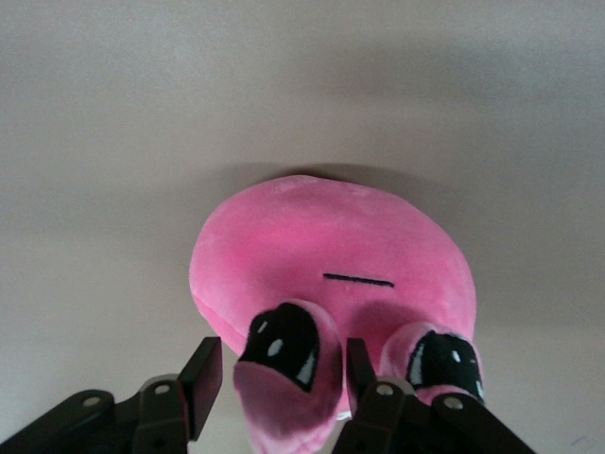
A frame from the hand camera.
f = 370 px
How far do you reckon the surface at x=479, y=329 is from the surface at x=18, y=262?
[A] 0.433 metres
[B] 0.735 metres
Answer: [A]
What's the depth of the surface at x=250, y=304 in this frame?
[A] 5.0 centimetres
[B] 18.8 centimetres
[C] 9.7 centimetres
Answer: [B]
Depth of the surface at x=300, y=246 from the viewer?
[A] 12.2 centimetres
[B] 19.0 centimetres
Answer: [B]
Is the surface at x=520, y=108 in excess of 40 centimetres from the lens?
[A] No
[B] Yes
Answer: [A]
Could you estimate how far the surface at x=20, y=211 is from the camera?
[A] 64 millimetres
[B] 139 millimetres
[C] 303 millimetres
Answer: [C]
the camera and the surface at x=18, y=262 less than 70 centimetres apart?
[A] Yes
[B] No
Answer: [A]
